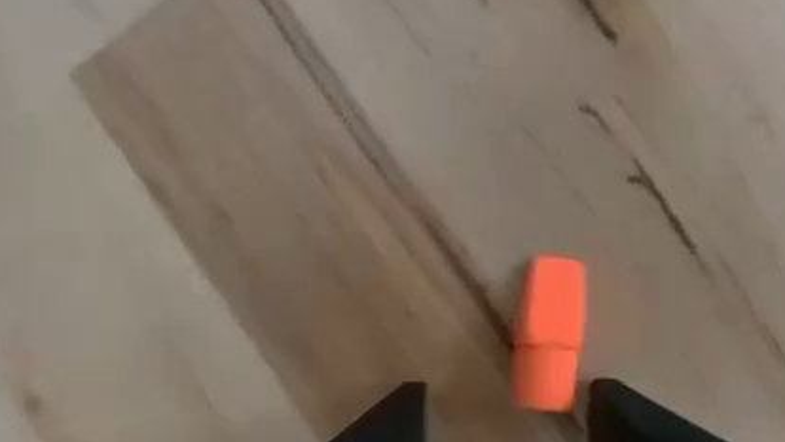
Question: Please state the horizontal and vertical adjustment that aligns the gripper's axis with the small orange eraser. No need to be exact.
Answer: Right: 4 millimetres; up: 15 millimetres.

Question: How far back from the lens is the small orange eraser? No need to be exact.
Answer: 102 millimetres.

